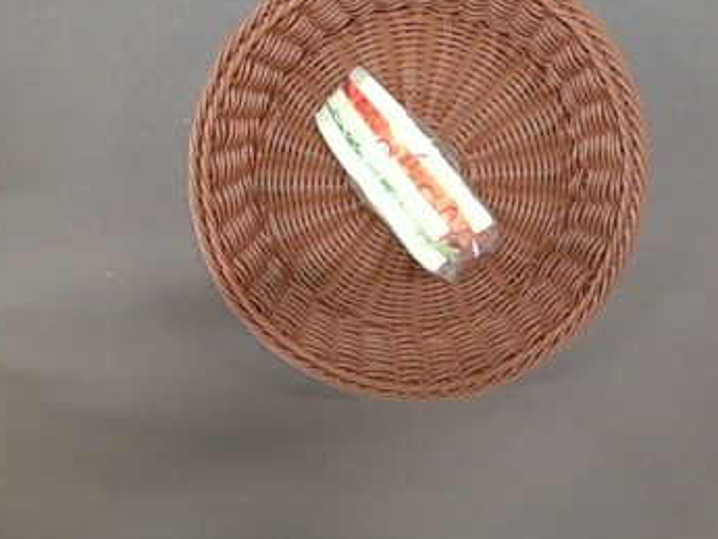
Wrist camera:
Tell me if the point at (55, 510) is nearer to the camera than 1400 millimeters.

Yes

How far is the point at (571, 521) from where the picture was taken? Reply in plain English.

In camera coordinates, the point at (571, 521) has a depth of 631 millimeters.

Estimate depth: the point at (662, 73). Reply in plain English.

The point at (662, 73) is at a depth of 556 millimeters.

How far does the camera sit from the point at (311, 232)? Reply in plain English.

From where the picture was taken, the point at (311, 232) is about 574 millimeters away.

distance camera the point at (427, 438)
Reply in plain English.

Along the camera's viewing axis, the point at (427, 438) is 618 millimeters out.

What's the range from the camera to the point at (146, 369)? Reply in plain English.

The point at (146, 369) sits 611 millimeters from the camera.

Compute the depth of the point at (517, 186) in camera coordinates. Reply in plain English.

The range from the camera to the point at (517, 186) is 562 millimeters.

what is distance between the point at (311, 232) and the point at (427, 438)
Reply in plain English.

The point at (311, 232) and the point at (427, 438) are 184 millimeters apart.

